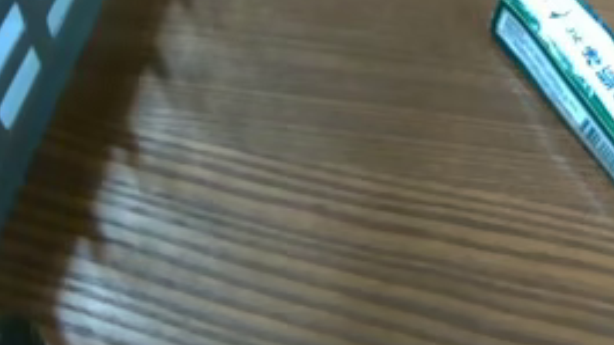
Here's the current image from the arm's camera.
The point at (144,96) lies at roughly 31.4 cm from the camera.
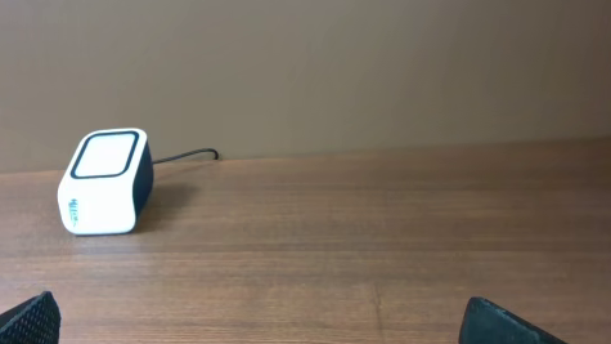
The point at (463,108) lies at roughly 61.6 cm from the camera.
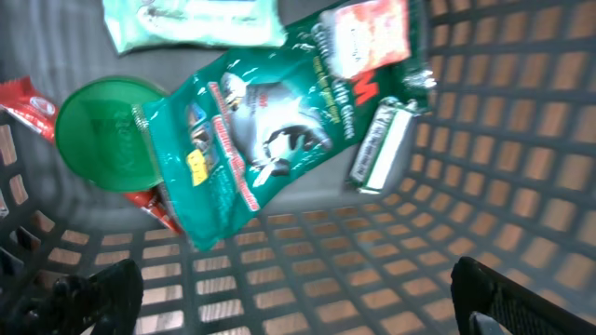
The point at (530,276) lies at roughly 22.8 cm from the camera.
